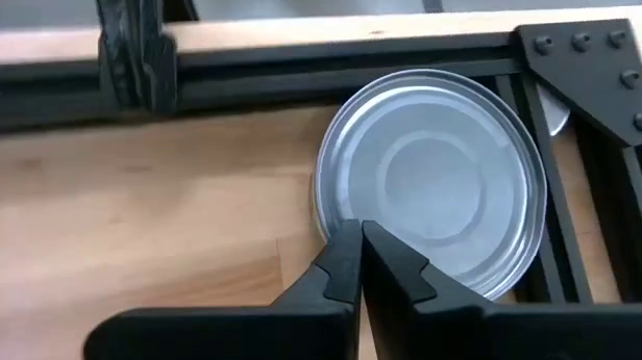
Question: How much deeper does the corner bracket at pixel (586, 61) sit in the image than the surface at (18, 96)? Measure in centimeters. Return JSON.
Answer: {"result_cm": 3.3}

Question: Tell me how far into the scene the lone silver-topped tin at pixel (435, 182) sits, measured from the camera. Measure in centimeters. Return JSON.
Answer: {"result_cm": 12.9}

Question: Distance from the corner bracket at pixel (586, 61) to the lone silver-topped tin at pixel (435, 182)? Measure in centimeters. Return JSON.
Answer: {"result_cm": 10.8}

